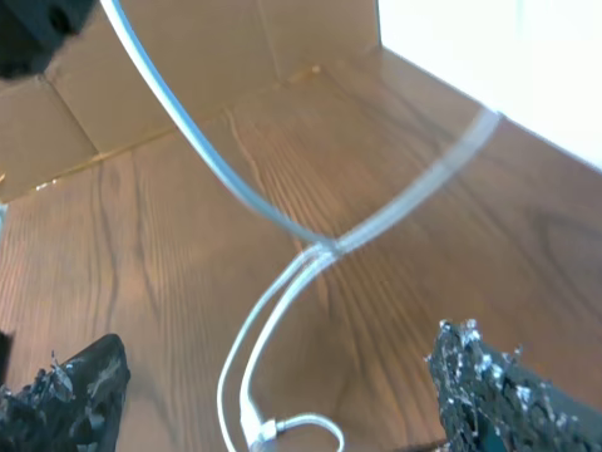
### Measure the point at (270, 205) to the point at (240, 391), straight line. In m, please. Leave out the unit.
0.257

### Of the point at (240, 391) and the point at (440, 124), which lies nearer to the camera?
point at (240, 391)

### Say how far the point at (440, 124) is from the point at (79, 431). In m, please. Leave out the unit.
0.617

### Taking the point at (295, 365) as the reference, how far behind it is the point at (348, 160) in depth? In m, please. Leave out the unit.
0.200

### In this picture, how far from the camera is the point at (364, 291)? In m, please. Leave out the unit.
0.440

### Give me the depth of the point at (270, 205). In m, please. Leave out the unit.
0.566

### is the point at (79, 431) closer than 0.14 meters to the camera
yes

